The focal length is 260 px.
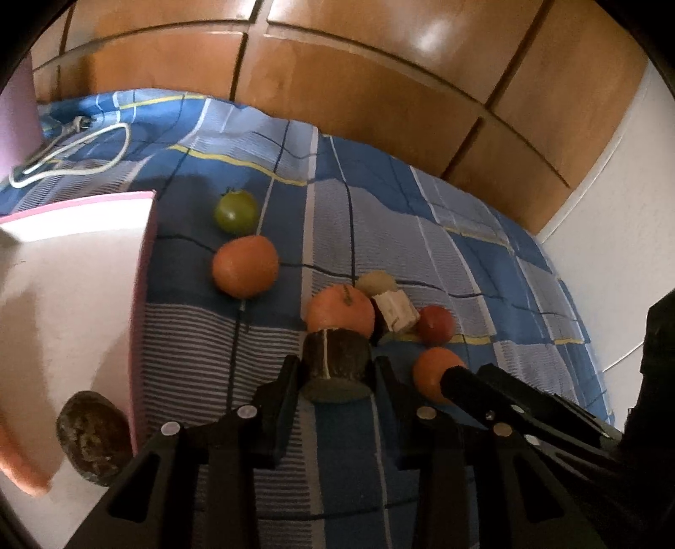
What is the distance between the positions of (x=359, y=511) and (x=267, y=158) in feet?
0.970

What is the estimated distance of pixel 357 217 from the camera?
0.713 ft

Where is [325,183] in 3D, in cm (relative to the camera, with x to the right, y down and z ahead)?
(-0.9, -10.7, 23.4)

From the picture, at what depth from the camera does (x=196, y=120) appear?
0.251m

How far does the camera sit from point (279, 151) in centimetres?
24.3

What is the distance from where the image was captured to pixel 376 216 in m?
0.234

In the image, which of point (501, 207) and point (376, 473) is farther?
point (501, 207)

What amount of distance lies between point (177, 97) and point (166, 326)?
341mm

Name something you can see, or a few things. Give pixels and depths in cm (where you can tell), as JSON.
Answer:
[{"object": "pale cut block", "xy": [395, 309], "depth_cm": 15.3}, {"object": "dark round fruit", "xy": [91, 435]}, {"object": "red tomato", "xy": [436, 324], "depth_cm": 16.9}, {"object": "stem", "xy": [348, 297], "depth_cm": 13.9}, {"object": "pink-rimmed white tray", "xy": [63, 296]}, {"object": "green fruit", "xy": [235, 211], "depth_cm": 16.3}]

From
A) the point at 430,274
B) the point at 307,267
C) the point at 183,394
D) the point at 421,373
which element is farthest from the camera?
the point at 430,274

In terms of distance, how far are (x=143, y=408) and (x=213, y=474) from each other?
2.63 inches

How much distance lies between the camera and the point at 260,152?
0.230 m

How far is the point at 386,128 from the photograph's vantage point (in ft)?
1.135

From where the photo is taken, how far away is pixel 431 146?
0.370 m

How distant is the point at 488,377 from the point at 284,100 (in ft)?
1.348

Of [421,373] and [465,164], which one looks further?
[465,164]

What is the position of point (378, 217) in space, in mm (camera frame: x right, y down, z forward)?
(42, -73, 238)

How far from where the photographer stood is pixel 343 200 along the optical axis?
222 mm
